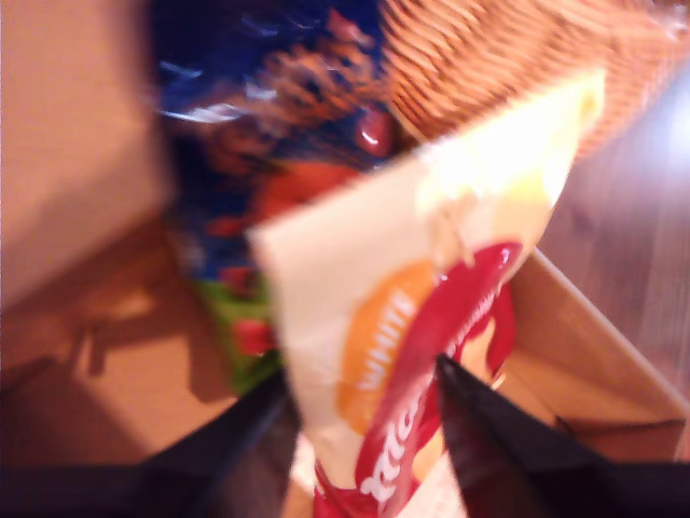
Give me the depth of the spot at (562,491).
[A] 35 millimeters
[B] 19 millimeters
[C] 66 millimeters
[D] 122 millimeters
[C] 66 millimeters
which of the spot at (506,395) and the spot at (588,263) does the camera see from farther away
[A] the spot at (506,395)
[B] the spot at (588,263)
[B] the spot at (588,263)
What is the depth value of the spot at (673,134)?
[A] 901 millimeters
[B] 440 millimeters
[B] 440 millimeters
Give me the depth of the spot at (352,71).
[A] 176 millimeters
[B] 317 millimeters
[A] 176 millimeters
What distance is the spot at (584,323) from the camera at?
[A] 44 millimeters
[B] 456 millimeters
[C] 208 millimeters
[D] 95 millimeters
[C] 208 millimeters
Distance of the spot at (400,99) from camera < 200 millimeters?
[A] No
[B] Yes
[A] No
